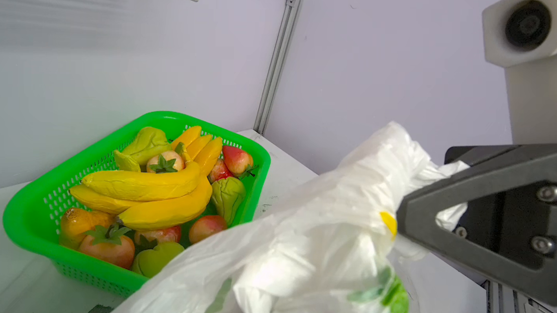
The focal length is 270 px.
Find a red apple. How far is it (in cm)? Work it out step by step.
Position in the image: (207, 225)
Opposite edges: (188, 235), (223, 218)
Size in the image = sqrt((223 - 188)^2 + (235 - 218)^2) = 39 px
Physical size ≈ 5.9 cm
Depth = focal length * physical size / size in the image = 270 * 5.9 / 39 = 40.8 cm
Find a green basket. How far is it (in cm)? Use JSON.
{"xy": [34, 210], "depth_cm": 30.9}
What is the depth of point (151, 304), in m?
0.089
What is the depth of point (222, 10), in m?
0.586
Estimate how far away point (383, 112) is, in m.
0.671
